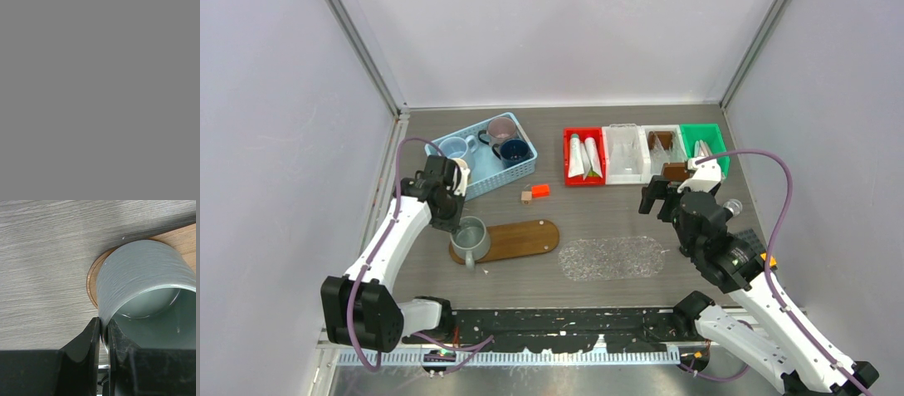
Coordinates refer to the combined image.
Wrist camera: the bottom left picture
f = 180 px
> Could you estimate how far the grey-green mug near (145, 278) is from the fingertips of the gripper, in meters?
0.053
